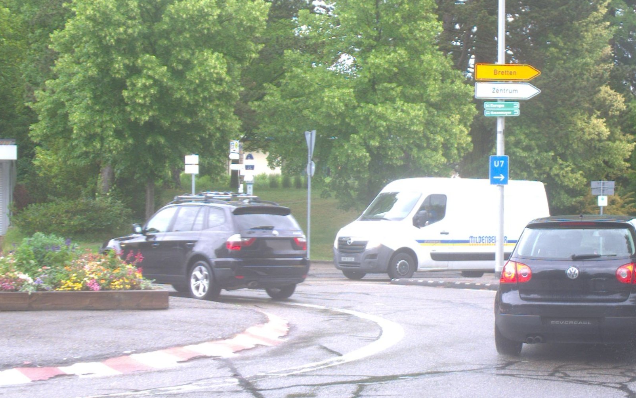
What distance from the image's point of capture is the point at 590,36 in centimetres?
4578

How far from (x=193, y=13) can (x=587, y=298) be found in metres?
24.6

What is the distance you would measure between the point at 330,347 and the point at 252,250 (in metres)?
6.35

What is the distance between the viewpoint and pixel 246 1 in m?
38.1

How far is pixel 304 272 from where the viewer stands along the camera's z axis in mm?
21571

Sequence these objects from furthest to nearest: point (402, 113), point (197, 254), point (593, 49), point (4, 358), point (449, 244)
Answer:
point (593, 49) → point (402, 113) → point (449, 244) → point (197, 254) → point (4, 358)

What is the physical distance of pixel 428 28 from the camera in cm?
4135

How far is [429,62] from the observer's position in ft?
134

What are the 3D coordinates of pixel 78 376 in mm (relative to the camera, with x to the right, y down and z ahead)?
(-2139, 1575, 12089)

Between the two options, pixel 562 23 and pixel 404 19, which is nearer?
pixel 404 19

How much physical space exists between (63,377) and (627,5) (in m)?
46.5

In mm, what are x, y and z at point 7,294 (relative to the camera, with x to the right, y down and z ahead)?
(-3887, 1187, 16961)

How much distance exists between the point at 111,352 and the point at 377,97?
2957 centimetres

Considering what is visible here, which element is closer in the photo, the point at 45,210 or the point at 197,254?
the point at 197,254

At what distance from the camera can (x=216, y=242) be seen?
21.8 m

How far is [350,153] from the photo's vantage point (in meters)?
39.9

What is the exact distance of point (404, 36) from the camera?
136ft

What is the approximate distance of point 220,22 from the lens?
35.9 meters

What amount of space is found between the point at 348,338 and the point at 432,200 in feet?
50.5

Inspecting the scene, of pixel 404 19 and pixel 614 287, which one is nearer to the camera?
pixel 614 287

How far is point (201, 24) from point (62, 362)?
24414 mm

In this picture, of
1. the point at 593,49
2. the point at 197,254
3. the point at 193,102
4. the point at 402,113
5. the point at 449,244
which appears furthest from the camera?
the point at 593,49

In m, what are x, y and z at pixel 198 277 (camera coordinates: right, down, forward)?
(-1.97, 1.29, 22.31)
